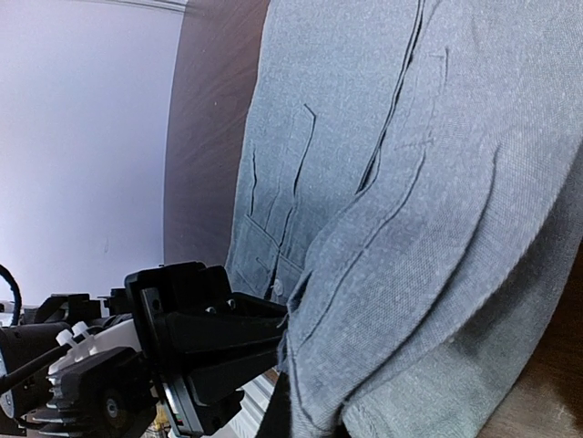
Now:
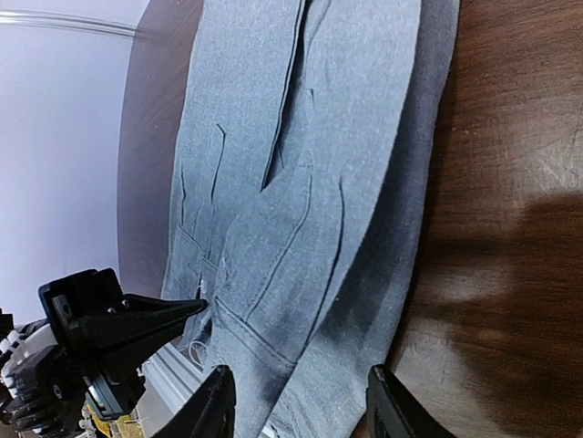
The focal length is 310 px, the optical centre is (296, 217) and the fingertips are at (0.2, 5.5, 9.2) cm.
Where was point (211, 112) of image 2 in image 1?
[295, 90]
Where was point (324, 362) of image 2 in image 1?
[428, 387]
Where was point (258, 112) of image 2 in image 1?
[363, 94]
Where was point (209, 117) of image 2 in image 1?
[291, 95]
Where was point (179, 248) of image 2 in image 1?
[247, 240]
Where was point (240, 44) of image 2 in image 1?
[335, 15]
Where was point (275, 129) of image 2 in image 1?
[387, 114]
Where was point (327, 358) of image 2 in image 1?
[433, 383]
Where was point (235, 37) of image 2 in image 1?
[326, 7]
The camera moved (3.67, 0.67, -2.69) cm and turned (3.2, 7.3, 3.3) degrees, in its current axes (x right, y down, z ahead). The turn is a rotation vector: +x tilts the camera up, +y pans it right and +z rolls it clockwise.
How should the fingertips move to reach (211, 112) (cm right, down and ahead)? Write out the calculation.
In image 1: (295, 90)
Lens distortion: too large to triangulate
Depth by eye ≈ 22.8 cm
Right of the camera ≈ -6.6 cm
Down from the camera ≈ -8.2 cm
Offset = (right, down, depth) - fingertips = (-6.6, -8.2, 22.8) - (0.2, 5.5, 9.2) = (-6.8, -13.7, 13.6) cm
Is that point where the fingertips would close? no
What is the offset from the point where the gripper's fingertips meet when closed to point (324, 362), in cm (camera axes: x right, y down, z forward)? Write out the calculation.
In image 1: (428, 387)
Lens distortion: too large to triangulate
Depth by eye ≈ 14.1 cm
Right of the camera ≈ 1.4 cm
Down from the camera ≈ 7.2 cm
Offset = (right, down, depth) - fingertips = (1.4, 7.2, 14.1) - (0.2, 5.5, 9.2) = (1.2, 1.7, 4.9) cm
Is that point where the fingertips would close? no
